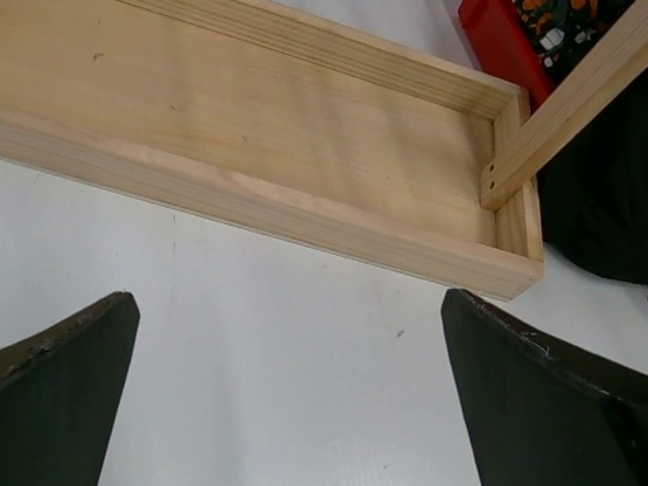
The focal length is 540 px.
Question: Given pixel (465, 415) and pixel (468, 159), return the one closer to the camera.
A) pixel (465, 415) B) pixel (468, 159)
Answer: A

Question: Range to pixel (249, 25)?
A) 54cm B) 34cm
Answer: A

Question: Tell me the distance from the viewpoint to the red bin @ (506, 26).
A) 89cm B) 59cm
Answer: B

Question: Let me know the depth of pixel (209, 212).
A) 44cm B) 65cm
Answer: A

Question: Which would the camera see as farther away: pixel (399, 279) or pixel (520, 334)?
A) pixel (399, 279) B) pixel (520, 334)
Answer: A

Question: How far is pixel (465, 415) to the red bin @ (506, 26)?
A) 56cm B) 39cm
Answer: A

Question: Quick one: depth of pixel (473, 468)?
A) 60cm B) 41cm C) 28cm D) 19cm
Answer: B

